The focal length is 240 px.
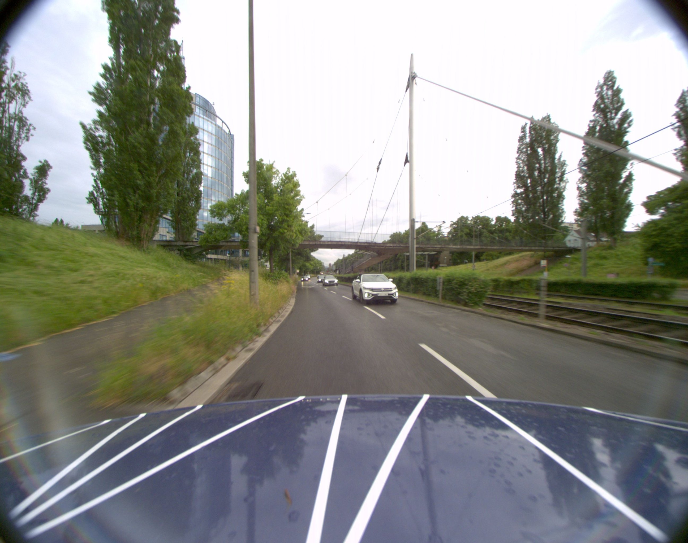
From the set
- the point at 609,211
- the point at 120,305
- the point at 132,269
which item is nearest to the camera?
the point at 120,305

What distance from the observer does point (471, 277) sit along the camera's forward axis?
10.3 metres

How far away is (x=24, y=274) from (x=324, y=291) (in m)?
17.6

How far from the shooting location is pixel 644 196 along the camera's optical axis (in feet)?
96.2

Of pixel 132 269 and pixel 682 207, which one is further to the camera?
pixel 682 207

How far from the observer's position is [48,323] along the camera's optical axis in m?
5.12

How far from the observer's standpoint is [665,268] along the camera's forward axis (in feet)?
83.6

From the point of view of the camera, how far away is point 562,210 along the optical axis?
45787 millimetres

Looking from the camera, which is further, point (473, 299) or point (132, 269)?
point (132, 269)

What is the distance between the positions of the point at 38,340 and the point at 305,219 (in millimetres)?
38264

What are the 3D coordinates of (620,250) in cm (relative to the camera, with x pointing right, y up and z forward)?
(3936, 338, 3458)

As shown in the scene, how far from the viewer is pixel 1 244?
831 centimetres

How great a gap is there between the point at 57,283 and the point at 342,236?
24.5 meters

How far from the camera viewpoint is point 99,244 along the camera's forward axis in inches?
567

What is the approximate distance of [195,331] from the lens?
13.8 ft

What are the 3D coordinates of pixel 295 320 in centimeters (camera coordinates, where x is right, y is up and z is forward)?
(-181, -169, 880)

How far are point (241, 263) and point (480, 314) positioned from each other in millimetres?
52660

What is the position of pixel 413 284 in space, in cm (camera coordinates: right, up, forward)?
(463, -67, 1647)

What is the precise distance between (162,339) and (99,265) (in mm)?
9922

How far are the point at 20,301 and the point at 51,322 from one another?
1.36m

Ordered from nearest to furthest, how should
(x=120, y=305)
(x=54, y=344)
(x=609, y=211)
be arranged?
(x=54, y=344) < (x=120, y=305) < (x=609, y=211)

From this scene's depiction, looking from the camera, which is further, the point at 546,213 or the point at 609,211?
the point at 546,213

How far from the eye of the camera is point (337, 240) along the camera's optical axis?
29800 millimetres
